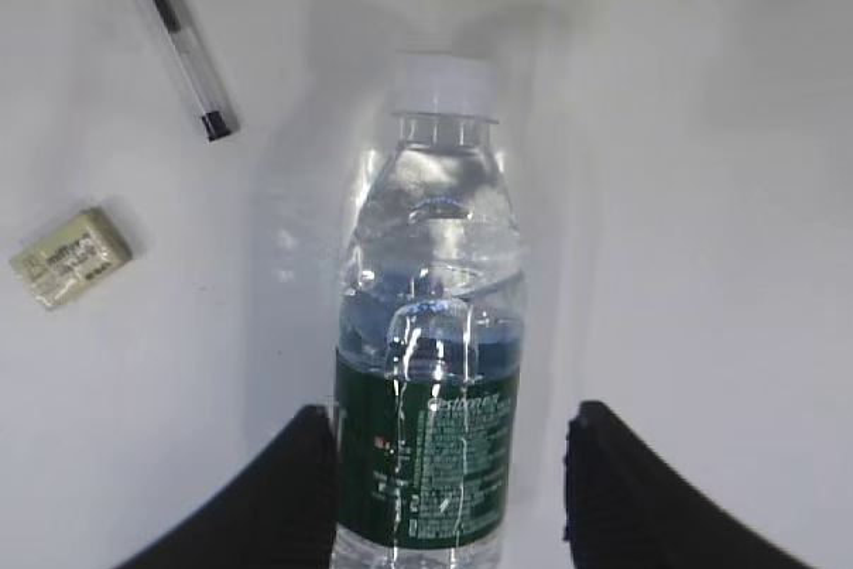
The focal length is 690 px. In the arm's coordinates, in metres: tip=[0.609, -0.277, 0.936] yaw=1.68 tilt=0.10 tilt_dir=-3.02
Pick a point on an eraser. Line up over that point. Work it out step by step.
Eraser: at (71, 257)
Going straight down, the gripper lands at: (442, 269)
Offset right in the picture ≈ -0.125 m
Offset up in the picture ≈ -0.007 m
Picture right, in the arm's axes = (cos(yaw), sin(yaw)) = (cos(1.68), sin(1.68)) = (-0.109, 0.994)
Picture up, in the arm's axes = (-sin(yaw), cos(yaw)) = (-0.994, -0.109)
Move = offset right × picture right + offset up × picture up = -0.125 × (-0.109, 0.994) + (-0.007) × (-0.994, -0.109) = (0.021, -0.123) m
Goal = tip + move = (0.609, -0.277) + (0.021, -0.123) = (0.630, -0.400) m
Distance to move = √(0.021² + (-0.123)²) = 0.125 m
Lined up already (within 0.02 m)? 0.125 ≥ 0.02, so no
